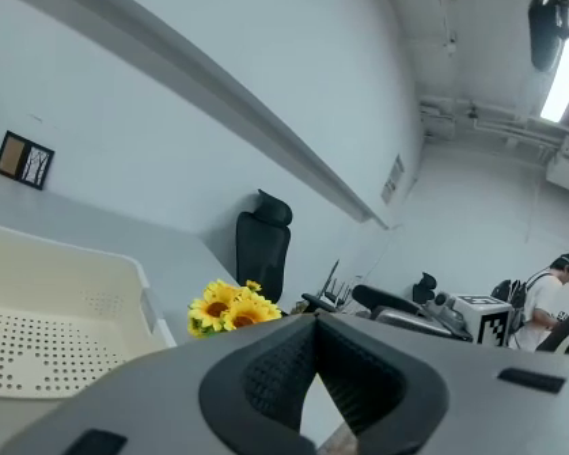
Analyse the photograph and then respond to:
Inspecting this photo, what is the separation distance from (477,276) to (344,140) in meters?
2.240

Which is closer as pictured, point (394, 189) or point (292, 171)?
point (292, 171)

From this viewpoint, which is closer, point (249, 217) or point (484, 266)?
point (249, 217)

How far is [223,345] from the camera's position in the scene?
0.259 ft

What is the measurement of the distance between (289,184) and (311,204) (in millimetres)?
297

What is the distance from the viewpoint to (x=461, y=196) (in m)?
2.049

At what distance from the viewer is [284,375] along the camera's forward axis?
0.269 feet

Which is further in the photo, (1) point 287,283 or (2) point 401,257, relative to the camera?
(2) point 401,257

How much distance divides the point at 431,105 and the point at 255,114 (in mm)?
2252

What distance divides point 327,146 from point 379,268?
1986 mm

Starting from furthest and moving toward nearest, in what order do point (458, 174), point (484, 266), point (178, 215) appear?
point (458, 174)
point (484, 266)
point (178, 215)

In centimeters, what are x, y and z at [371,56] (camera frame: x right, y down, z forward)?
(59.5, -126.0, 112.9)

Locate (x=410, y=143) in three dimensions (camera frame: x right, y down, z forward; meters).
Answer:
(1.527, -1.042, 2.094)

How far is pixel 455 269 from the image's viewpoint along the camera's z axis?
1.926 meters

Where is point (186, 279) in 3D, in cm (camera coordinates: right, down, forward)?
(-31.1, 16.3, 62.6)

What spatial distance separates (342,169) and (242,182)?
727 mm

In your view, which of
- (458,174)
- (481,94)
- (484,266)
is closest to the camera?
(481,94)

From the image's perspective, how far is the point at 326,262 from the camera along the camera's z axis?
2046 mm

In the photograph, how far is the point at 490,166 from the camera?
182.4 centimetres

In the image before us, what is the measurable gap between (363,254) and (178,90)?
2.488 metres

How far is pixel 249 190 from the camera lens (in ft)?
3.806

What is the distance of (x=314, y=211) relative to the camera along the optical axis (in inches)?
63.01

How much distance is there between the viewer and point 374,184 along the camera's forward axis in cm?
179.2
